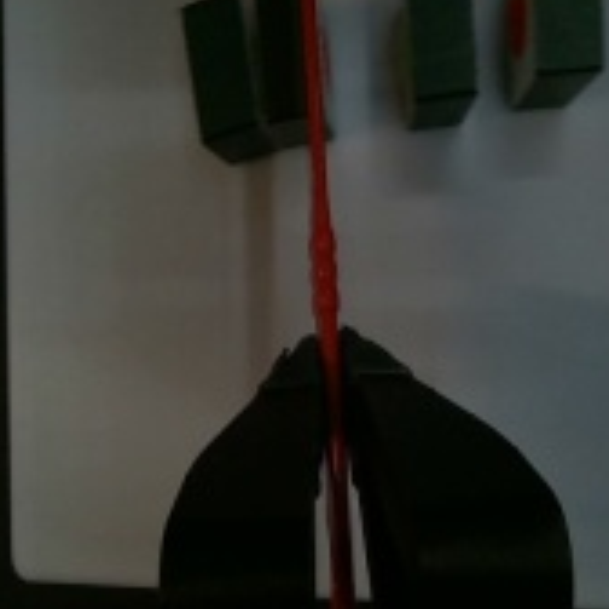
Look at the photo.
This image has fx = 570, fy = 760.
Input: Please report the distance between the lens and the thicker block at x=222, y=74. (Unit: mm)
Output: 189
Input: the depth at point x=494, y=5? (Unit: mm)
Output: 213
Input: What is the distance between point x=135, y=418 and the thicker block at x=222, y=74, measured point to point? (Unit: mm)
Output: 111
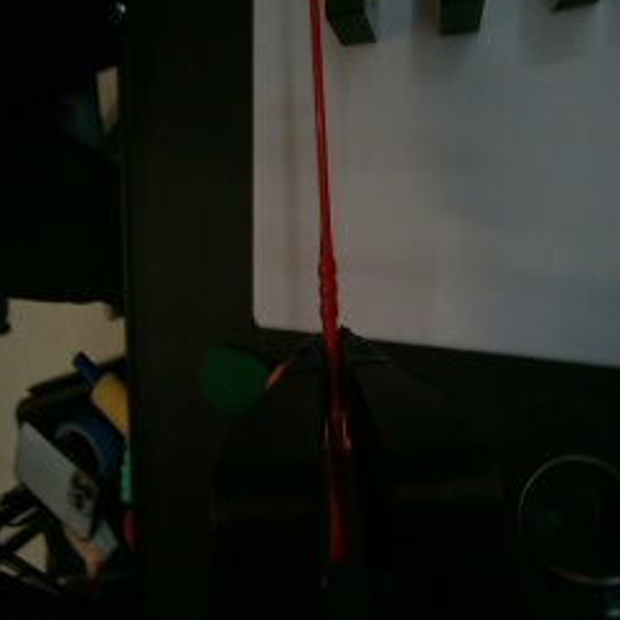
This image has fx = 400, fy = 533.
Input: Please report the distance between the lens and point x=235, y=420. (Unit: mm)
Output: 289
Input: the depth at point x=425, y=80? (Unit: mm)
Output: 221
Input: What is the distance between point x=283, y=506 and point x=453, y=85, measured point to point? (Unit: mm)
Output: 206
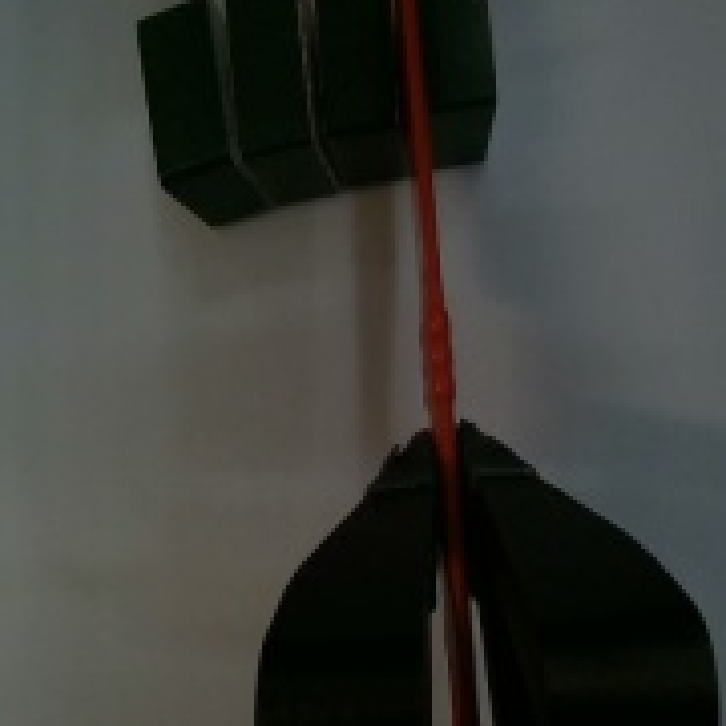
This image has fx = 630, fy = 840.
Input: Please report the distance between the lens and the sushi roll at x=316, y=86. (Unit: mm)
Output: 174
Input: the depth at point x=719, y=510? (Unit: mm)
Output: 181
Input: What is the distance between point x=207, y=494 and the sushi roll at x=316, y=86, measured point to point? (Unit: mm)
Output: 101
